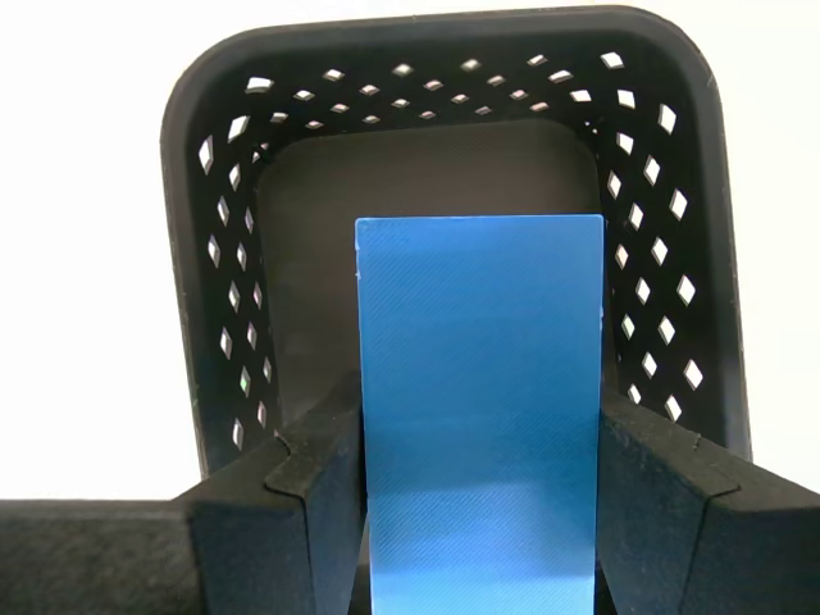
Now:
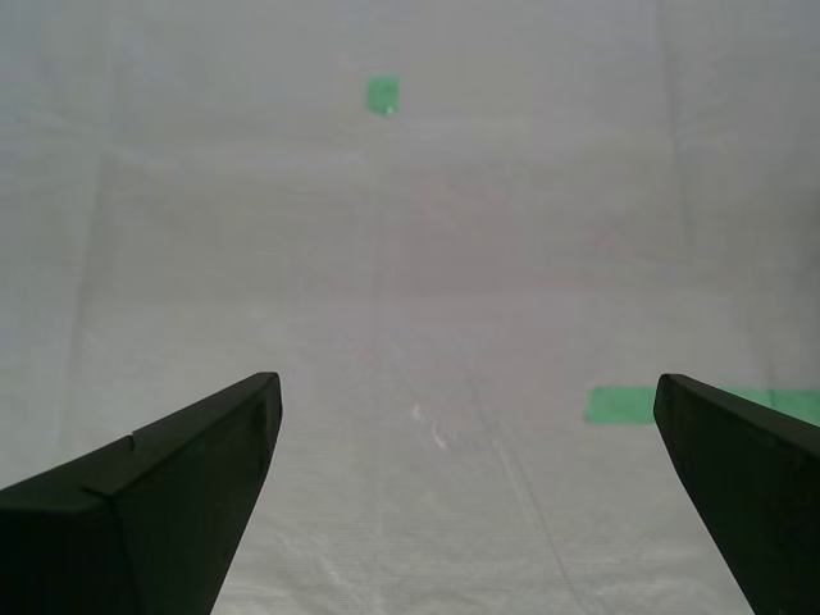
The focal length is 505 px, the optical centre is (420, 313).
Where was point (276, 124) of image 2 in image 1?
out of view
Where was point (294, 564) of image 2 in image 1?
out of view
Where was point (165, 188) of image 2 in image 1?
out of view
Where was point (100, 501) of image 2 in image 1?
on the gripper
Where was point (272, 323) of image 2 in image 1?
out of view
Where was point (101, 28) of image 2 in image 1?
out of view
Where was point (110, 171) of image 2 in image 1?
out of view
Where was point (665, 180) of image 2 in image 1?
out of view
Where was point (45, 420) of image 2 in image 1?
out of view
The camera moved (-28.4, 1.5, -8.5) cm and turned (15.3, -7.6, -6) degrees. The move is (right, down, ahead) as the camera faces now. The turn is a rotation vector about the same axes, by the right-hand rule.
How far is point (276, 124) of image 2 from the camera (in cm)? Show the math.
In image 1: out of view, so can't triangulate
Estimated depth ≈ 29.3 cm
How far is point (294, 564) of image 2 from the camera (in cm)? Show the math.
In image 1: out of view, so can't triangulate
Estimated depth ≈ 24.2 cm
